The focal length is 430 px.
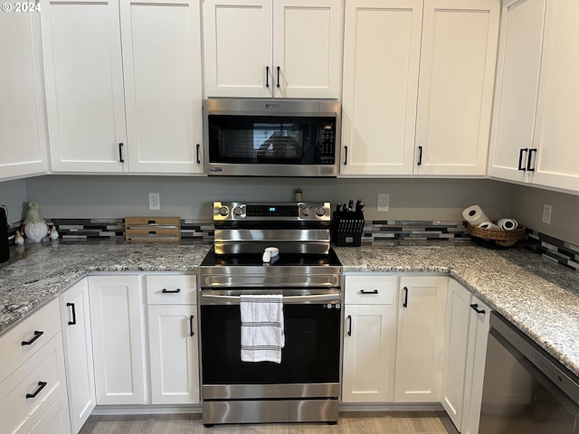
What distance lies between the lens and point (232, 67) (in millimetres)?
2305

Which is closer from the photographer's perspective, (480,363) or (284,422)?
(480,363)

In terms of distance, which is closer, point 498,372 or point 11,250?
point 498,372

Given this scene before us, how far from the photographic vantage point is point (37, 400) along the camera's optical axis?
1.73 meters

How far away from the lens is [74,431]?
207cm

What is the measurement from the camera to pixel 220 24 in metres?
2.27

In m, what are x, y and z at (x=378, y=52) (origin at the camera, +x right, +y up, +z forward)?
(0.48, 0.89, 2.33)

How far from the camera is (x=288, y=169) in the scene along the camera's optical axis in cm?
234

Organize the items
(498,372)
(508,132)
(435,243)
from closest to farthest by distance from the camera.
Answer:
(498,372), (508,132), (435,243)

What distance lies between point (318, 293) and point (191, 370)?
0.81m

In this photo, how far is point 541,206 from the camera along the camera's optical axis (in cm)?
249

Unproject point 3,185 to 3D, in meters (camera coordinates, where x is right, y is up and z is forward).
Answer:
(-1.66, 0.18, 2.48)

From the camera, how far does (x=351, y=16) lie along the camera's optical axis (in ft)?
7.48

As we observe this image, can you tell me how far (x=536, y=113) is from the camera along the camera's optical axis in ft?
6.47

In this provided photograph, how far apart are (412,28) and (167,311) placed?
6.55 feet

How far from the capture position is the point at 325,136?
2316mm

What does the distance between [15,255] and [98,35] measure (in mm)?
1273

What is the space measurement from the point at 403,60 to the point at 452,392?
1.79m

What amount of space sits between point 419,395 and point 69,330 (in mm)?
1857

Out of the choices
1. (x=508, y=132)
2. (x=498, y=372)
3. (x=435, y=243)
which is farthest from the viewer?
(x=435, y=243)

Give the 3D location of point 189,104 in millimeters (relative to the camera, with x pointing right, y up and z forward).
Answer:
(-548, 618, 2348)

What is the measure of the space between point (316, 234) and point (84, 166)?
1369 millimetres
